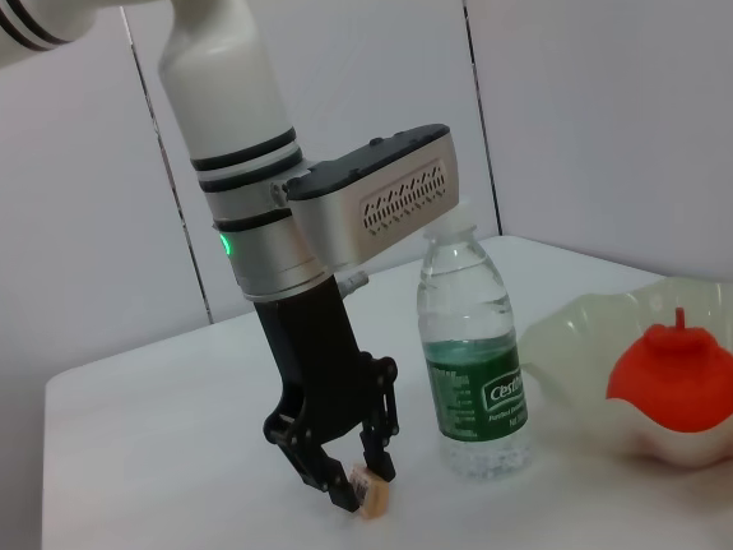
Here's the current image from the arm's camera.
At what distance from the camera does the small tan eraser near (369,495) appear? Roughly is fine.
48 centimeters
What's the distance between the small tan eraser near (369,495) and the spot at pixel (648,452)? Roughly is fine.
17 centimeters
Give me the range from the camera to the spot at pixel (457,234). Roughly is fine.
46 centimeters
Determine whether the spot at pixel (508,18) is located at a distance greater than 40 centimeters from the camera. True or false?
True
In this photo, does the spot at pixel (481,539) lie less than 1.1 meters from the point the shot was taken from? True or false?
True
